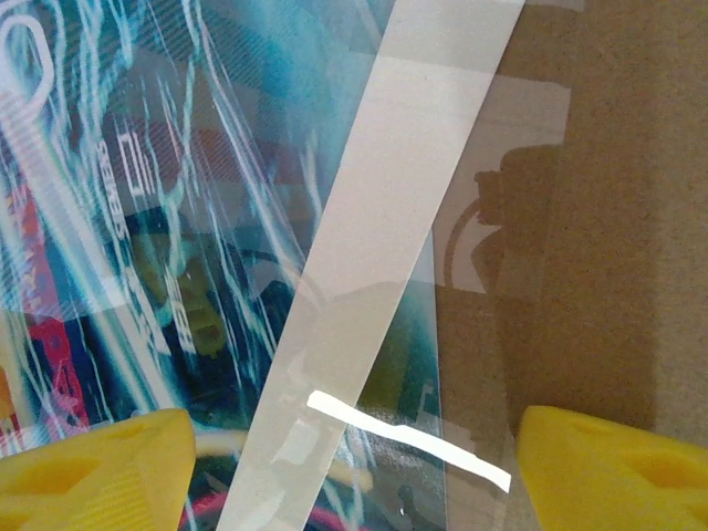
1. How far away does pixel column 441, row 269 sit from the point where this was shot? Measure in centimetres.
9.6 cm
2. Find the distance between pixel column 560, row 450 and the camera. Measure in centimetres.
7.8 cm
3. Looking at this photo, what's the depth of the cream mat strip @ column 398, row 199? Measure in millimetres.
97 mm
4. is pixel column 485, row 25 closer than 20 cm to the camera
yes
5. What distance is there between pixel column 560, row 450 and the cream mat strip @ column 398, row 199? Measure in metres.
0.059 m
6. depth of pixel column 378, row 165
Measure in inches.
3.9 in
